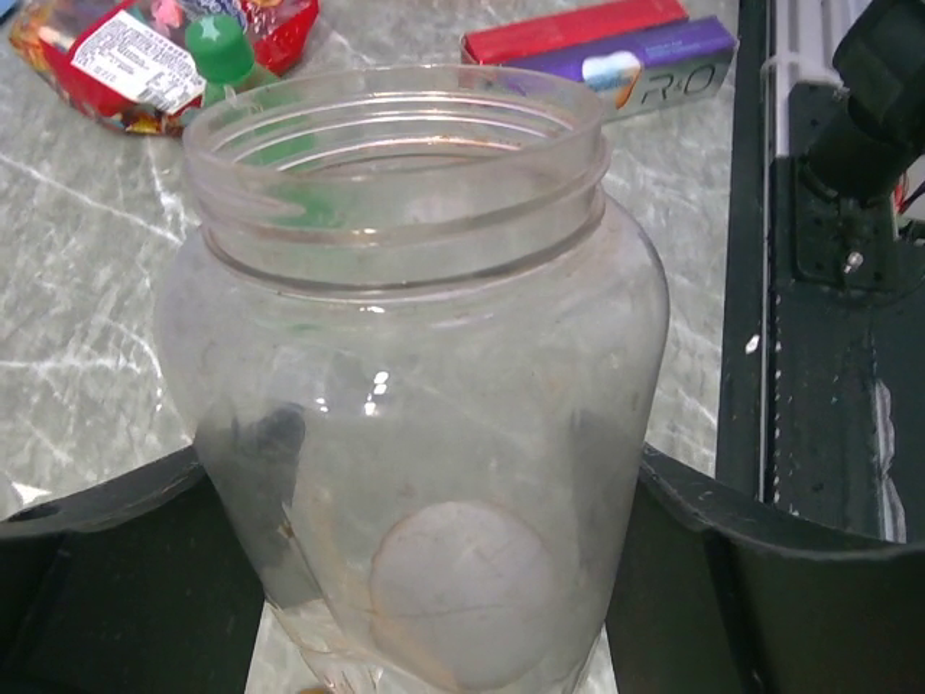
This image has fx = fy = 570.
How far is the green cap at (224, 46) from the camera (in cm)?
30.1
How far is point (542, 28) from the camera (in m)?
0.451
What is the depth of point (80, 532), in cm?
6.6
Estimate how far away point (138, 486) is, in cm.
8.9
